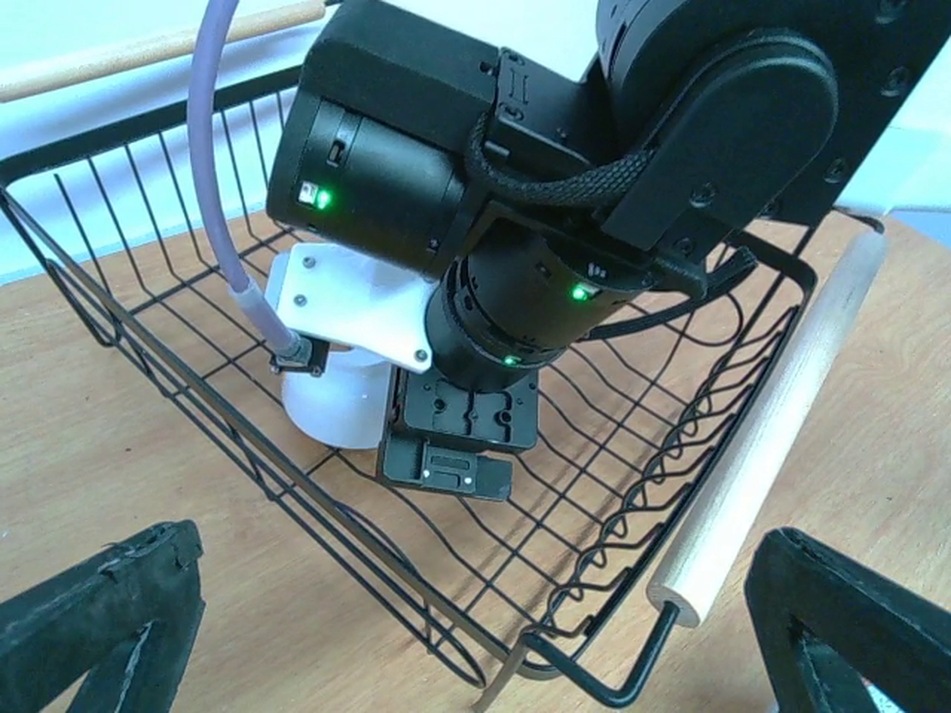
Which way should the camera pan to push the wooden handle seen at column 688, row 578 further from the centre of the view, left or right?
=> left
Which side of the image centre is crowded by the wooden handle, right or left?
=> right
